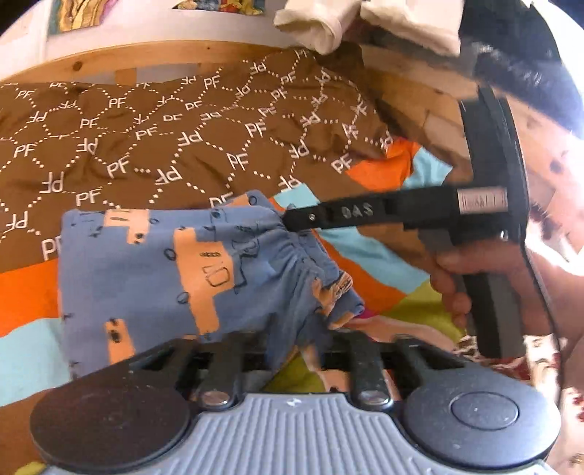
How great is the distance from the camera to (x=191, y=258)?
182 millimetres

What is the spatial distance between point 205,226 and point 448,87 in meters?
0.574

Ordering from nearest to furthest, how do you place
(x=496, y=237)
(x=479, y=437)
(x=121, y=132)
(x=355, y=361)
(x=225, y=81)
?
(x=479, y=437)
(x=355, y=361)
(x=496, y=237)
(x=121, y=132)
(x=225, y=81)

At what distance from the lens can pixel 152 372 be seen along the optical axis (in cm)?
6.4

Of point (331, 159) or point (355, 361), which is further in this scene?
point (331, 159)

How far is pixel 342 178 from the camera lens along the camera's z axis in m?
0.367

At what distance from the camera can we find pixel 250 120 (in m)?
0.367

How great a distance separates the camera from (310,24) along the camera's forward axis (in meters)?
0.359

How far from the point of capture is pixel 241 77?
1.469ft

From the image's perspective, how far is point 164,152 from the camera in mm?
291

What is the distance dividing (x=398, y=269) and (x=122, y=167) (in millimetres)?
337

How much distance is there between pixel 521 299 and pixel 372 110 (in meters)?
0.388

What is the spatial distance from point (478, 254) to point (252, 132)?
32.6 cm

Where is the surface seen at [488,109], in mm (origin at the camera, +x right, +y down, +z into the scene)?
(105, -78, 104)

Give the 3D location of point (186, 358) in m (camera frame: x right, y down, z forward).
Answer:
(-0.034, 0.032, 0.075)

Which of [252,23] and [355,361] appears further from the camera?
[252,23]

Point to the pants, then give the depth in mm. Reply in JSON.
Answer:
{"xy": [153, 278], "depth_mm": 167}

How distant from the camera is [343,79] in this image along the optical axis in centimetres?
41.7
